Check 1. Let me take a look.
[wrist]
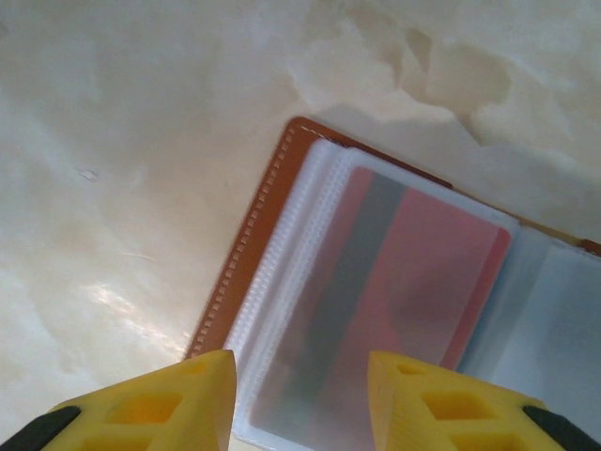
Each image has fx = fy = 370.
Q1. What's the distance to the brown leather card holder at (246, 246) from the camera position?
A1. 4.9 inches

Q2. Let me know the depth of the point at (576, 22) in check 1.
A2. 4.9 inches

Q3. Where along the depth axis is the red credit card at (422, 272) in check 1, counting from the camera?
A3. 4.4 inches

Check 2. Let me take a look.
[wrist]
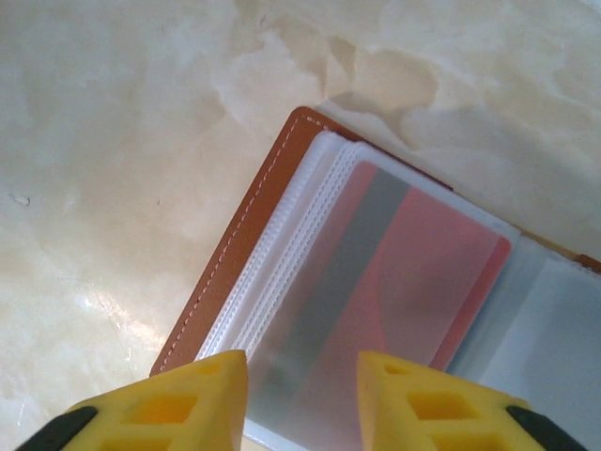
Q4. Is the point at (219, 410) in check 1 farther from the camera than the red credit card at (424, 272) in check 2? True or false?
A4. false

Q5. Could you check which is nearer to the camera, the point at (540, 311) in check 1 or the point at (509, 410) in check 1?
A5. the point at (509, 410) in check 1

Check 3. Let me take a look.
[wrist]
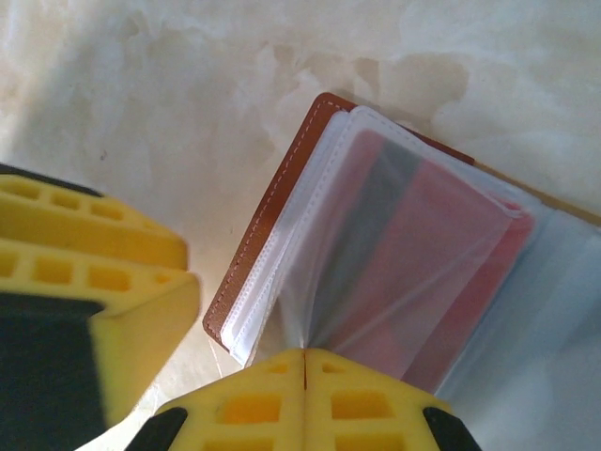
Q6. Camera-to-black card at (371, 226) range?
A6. 4.8 inches

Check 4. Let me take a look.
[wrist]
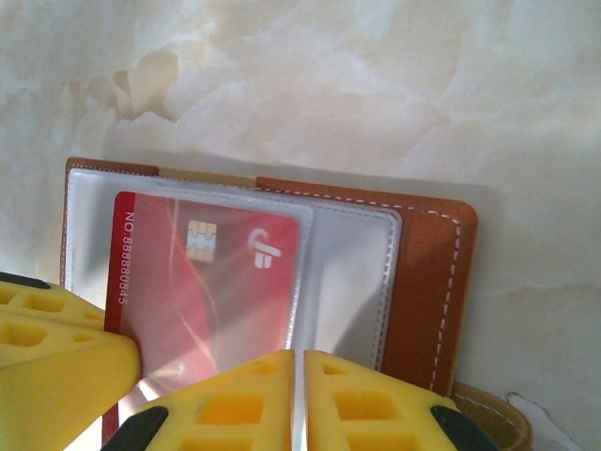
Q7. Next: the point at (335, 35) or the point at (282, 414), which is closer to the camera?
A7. the point at (282, 414)

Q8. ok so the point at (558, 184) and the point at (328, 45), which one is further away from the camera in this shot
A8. the point at (328, 45)

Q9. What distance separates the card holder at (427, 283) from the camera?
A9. 3.3 inches

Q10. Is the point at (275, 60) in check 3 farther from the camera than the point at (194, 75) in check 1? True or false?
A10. true

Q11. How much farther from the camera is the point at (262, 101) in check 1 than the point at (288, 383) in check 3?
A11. 2.1 inches

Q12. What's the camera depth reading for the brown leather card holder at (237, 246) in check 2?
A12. 4.9 inches

